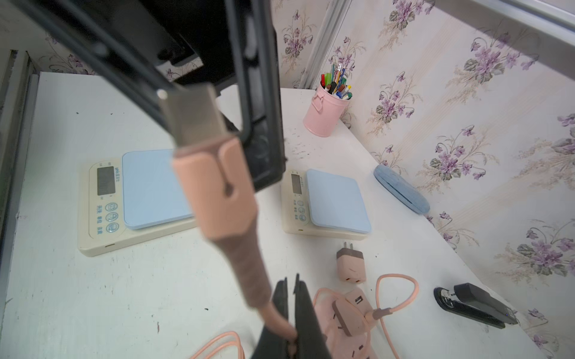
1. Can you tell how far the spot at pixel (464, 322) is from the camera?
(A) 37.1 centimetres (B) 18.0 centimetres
A
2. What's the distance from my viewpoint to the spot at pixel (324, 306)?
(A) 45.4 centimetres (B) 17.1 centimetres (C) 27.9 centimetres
C
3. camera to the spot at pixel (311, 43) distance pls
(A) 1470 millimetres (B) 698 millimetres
B
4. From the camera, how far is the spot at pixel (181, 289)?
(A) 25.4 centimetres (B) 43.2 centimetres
A
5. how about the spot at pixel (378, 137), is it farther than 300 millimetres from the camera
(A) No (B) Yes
B
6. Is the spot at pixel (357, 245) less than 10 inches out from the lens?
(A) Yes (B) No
B
